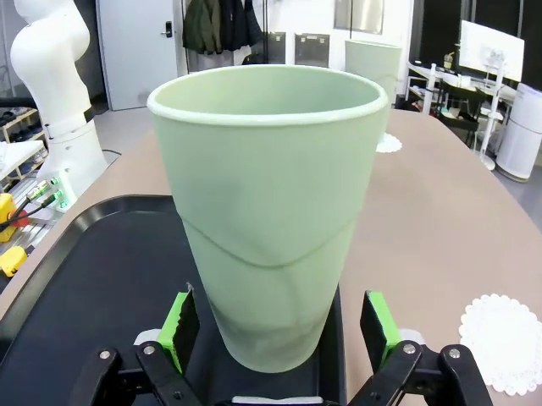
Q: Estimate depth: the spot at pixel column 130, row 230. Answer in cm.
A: 29 cm
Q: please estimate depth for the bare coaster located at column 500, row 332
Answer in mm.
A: 181 mm
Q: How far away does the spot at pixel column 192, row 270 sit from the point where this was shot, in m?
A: 0.25 m
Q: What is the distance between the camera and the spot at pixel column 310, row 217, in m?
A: 0.09 m
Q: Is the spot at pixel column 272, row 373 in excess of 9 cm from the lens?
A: yes
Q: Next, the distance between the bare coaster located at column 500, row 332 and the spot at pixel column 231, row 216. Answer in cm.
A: 23 cm
